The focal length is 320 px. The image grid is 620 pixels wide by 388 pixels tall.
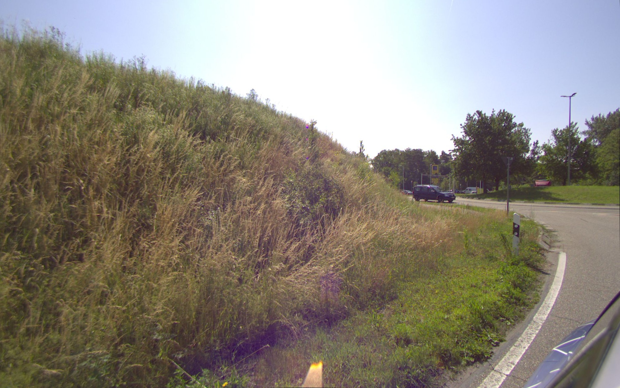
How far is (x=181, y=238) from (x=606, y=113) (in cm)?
10370

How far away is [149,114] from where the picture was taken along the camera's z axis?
710cm

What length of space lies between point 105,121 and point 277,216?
3863mm

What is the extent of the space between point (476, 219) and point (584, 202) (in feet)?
71.9

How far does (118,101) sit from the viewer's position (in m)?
7.31

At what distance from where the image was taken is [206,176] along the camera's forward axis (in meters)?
6.12

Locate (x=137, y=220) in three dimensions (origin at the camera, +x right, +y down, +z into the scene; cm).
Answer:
(-247, 43, 470)

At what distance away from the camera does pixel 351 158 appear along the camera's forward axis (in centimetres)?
1458

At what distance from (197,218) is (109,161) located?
1.69 metres

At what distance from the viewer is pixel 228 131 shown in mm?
8874

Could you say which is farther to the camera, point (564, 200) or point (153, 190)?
point (564, 200)

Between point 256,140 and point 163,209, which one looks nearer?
point 163,209

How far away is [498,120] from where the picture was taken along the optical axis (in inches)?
1538

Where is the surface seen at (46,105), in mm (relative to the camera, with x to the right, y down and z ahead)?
(-4561, -1433, 5626)

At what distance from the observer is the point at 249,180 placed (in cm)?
663

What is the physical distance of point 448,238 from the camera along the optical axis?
8.68m

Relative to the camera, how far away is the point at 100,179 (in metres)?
5.05

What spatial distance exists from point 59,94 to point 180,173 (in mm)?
2899

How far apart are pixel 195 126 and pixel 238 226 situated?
3.81m

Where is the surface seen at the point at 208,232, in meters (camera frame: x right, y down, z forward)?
(-1.40, 0.59, 4.62)

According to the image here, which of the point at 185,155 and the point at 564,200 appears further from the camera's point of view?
the point at 564,200

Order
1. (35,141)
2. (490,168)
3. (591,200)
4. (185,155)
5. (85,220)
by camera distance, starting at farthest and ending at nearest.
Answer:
(490,168) > (591,200) > (185,155) > (35,141) > (85,220)

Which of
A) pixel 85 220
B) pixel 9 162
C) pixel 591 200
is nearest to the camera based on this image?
pixel 85 220
